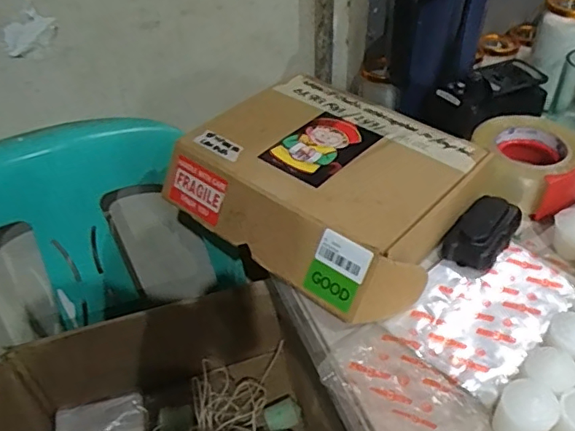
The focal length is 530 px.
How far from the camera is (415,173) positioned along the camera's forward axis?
52.0 centimetres

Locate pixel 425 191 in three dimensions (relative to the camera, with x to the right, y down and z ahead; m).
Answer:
(0.130, -0.022, 0.497)

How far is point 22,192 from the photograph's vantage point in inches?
24.92

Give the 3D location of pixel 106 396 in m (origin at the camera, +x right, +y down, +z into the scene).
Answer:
(-0.256, 0.255, 0.746)

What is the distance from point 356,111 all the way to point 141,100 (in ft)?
0.89

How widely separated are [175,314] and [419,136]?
385 mm

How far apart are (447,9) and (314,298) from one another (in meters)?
0.33

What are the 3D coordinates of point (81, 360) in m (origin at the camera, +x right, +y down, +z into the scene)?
(-0.271, 0.191, 0.699)

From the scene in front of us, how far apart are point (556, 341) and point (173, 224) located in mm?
545

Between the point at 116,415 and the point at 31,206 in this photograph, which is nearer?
the point at 31,206

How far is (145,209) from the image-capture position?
760mm

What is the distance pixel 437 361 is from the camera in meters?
0.43

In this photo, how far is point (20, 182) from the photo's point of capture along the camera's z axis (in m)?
0.63

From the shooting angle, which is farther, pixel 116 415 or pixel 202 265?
pixel 202 265

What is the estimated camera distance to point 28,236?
714 mm

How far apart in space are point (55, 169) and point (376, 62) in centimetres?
43.0

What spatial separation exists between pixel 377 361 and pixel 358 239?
102 millimetres

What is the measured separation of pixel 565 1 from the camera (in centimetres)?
66.7

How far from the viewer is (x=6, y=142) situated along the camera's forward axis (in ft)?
2.00

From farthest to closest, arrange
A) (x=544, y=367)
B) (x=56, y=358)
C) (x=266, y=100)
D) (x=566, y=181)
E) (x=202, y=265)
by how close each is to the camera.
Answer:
(x=202, y=265) → (x=56, y=358) → (x=266, y=100) → (x=566, y=181) → (x=544, y=367)

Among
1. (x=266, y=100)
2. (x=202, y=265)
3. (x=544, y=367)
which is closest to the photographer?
(x=544, y=367)

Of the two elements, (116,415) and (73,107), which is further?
(116,415)

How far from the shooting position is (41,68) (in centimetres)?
59.1
